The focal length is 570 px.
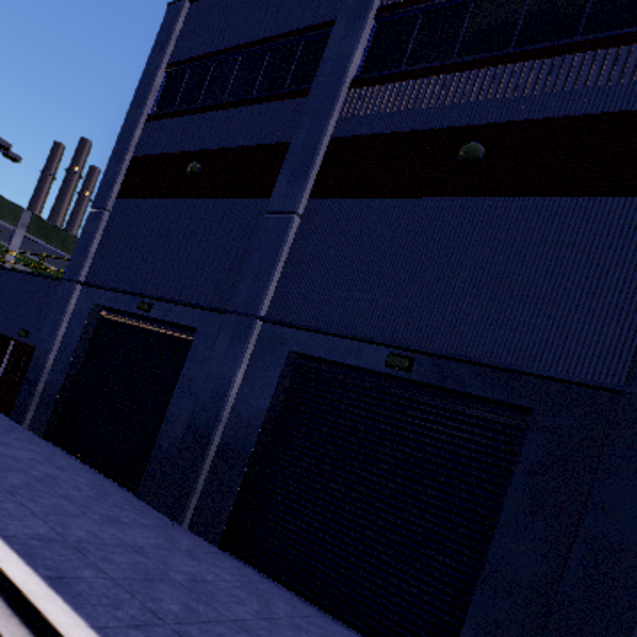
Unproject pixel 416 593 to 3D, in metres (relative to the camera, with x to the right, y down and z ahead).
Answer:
(1.59, 4.59, 9.28)

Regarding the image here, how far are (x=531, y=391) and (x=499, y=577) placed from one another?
9.39 feet

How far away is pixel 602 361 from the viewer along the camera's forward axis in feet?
29.4

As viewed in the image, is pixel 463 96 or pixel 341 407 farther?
pixel 463 96

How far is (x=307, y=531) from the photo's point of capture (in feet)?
35.1

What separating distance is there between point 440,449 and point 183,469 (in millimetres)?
5685

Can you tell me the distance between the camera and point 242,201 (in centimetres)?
1470

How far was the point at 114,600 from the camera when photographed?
6.52 m

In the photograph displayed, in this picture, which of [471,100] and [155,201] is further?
[155,201]

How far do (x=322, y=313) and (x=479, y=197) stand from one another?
3587mm

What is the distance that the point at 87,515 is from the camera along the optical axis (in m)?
9.73

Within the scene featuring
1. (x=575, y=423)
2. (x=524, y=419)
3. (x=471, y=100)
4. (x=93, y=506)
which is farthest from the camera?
(x=471, y=100)

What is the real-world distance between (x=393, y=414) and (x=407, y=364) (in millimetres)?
1021

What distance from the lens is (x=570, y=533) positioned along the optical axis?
27.1 ft

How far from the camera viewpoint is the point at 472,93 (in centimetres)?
1205

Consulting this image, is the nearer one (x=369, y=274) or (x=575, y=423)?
(x=575, y=423)

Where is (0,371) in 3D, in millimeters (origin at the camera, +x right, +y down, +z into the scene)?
(-11371, 1888, 18833)

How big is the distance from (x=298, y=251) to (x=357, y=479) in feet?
17.3

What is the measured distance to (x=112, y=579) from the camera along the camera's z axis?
7.18 metres

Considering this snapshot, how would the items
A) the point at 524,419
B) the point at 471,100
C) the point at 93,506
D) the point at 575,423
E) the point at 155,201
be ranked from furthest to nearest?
the point at 155,201 > the point at 471,100 > the point at 93,506 > the point at 524,419 > the point at 575,423

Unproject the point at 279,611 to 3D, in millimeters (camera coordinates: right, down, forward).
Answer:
(-631, 4711, 8644)

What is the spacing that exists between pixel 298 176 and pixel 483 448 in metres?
7.37

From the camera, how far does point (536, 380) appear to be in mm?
9320
